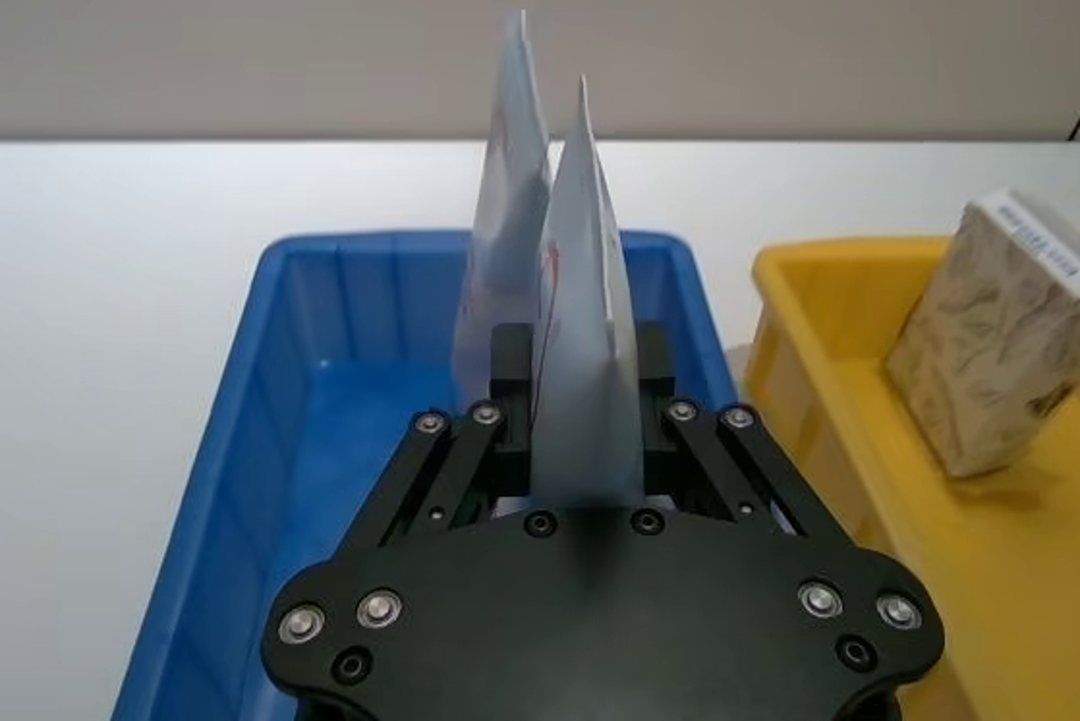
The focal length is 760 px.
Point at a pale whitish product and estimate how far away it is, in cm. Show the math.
Pixel: (1023, 310)
Edge pixels: (932, 278), (1065, 399)
Size in pixels = √((1065 − 932)² + (399 − 278)²) = 180 px
Actual size ≈ 7.2 cm
Distance from the camera = focal length × actual size ÷ size in pixels = 760 × 7.2 ÷ 180 = 30.4 cm
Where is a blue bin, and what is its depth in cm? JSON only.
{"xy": [344, 335], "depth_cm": 38.5}
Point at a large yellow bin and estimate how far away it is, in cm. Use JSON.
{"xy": [1040, 557], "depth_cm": 31.7}
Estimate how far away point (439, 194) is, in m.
0.485
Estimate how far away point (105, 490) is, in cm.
32.7
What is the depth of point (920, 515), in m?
0.325
